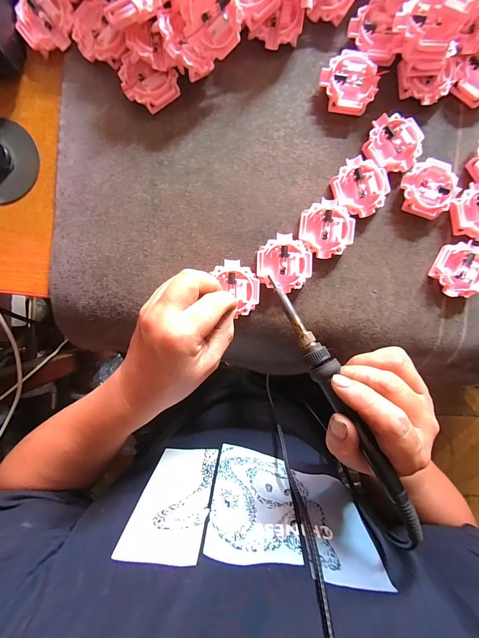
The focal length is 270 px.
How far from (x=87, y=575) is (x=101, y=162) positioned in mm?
343

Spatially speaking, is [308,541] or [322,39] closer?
[308,541]

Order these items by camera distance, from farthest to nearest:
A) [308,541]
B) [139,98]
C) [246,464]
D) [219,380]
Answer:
[219,380]
[246,464]
[139,98]
[308,541]

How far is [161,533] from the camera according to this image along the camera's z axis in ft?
0.707

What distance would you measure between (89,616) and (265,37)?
18.75 inches

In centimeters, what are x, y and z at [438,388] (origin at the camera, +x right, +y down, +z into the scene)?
(71.3, 25.1, 96.3)

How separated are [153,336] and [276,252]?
13.9 cm

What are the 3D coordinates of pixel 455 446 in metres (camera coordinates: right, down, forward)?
(0.804, 0.474, 1.003)

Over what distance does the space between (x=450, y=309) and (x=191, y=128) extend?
323mm

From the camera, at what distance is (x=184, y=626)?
16.1cm

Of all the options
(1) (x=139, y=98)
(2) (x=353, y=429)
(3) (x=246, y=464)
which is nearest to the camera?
(2) (x=353, y=429)

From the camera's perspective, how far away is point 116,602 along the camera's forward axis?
0.564ft

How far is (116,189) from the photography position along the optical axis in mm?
265

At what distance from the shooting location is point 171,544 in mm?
208

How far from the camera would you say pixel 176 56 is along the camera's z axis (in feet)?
0.757

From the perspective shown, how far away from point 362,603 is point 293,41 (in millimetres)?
466

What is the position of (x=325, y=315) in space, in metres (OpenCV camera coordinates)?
(0.087, -0.003, 0.275)

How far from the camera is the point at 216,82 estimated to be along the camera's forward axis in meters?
0.267

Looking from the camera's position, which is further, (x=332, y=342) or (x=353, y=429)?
(x=332, y=342)

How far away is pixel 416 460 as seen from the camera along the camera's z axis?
0.178 metres

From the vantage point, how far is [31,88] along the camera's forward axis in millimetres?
268

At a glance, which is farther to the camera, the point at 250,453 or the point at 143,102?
the point at 250,453

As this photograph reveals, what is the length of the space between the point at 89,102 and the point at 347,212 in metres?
0.274
